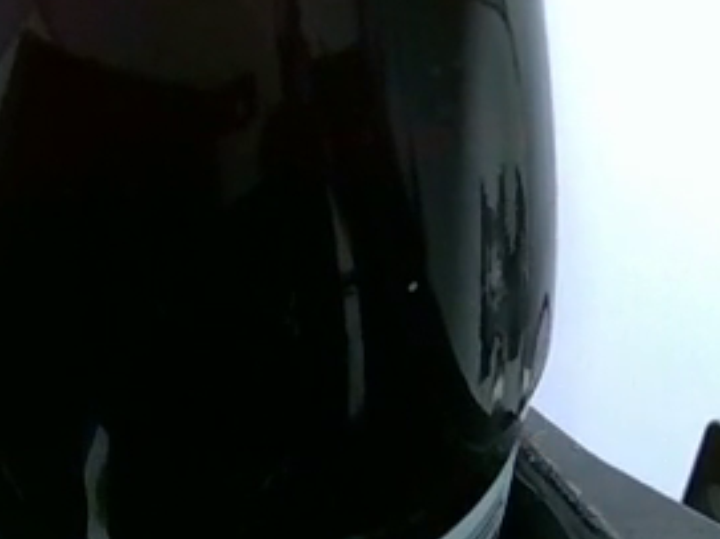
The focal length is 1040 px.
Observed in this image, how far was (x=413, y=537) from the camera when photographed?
0.274 feet

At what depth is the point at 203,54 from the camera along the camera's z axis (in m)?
0.059

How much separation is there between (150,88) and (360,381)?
0.025 m

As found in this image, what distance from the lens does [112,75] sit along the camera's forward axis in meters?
0.060

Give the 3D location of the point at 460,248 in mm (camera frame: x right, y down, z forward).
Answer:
(7, -1, 73)

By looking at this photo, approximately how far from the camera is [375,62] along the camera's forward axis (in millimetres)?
62

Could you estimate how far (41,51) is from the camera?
0.196 feet

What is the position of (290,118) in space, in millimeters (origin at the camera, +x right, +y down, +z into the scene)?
(-4, -9, 62)

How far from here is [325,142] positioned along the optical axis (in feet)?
0.206

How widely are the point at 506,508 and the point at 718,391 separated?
50.6 cm

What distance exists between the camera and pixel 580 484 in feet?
0.334

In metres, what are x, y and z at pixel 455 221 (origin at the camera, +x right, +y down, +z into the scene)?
(0.006, -0.003, 0.072)

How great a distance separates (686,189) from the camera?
1.897 feet

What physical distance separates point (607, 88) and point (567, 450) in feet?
1.614

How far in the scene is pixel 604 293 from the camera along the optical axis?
1.970 feet
